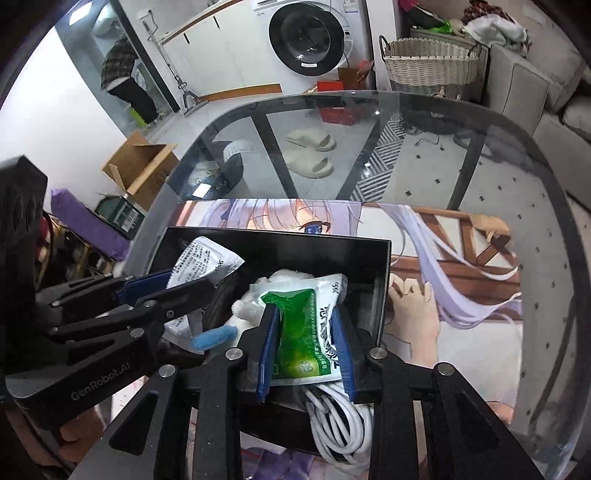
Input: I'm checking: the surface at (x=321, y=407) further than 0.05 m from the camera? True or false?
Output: true
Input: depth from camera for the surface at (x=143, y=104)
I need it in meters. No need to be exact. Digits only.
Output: 1.58
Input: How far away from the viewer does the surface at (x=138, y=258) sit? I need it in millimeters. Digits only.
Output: 275
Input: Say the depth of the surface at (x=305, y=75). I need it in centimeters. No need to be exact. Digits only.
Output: 96
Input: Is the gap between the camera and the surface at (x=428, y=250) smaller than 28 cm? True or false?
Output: true
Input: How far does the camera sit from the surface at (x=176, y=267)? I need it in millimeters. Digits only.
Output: 142
